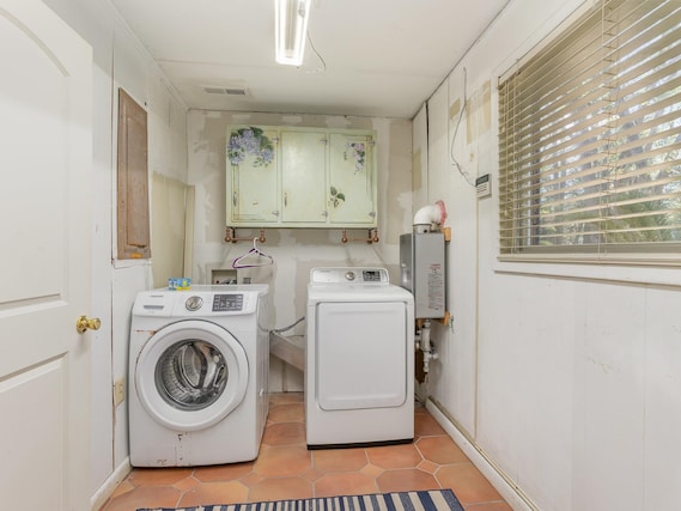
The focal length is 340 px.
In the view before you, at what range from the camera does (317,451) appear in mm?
2029

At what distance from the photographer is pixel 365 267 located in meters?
2.77

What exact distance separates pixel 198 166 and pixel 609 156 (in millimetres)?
2740

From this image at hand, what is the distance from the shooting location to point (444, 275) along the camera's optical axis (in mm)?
2251

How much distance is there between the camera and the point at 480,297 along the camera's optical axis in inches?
73.0

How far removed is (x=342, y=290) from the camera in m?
2.25

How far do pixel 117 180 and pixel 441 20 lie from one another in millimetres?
1846

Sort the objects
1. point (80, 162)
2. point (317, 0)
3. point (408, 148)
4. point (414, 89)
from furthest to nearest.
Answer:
point (408, 148) > point (414, 89) > point (317, 0) > point (80, 162)

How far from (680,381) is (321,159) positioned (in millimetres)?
2350

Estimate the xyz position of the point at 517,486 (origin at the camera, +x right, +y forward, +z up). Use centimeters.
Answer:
(80, 151, -104)

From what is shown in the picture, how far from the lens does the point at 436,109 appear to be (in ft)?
8.13

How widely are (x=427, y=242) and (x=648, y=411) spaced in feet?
4.63

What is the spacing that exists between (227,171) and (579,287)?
2.36 metres

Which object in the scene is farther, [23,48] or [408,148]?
[408,148]

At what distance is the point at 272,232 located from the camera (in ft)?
9.55

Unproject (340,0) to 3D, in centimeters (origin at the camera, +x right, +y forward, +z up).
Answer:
(0, 159, 120)

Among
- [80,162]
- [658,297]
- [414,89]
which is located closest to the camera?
[658,297]

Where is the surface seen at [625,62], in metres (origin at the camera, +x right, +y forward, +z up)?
(0.88, 1.04, 0.60)

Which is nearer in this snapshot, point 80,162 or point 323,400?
point 80,162

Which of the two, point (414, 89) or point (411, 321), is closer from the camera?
point (411, 321)

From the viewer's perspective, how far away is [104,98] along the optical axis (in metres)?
1.63

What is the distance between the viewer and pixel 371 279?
264cm

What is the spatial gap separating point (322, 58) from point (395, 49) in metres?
0.44
